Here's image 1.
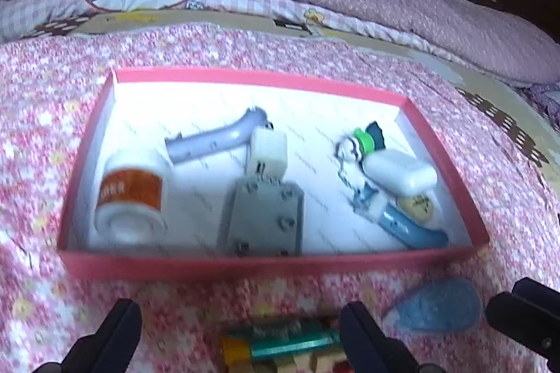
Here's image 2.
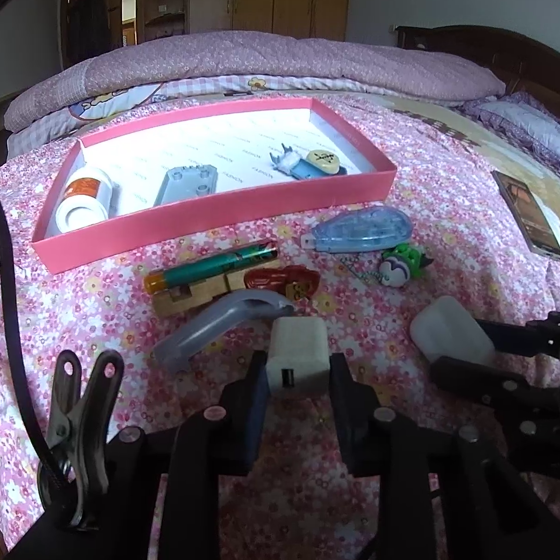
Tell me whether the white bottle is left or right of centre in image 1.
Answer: right
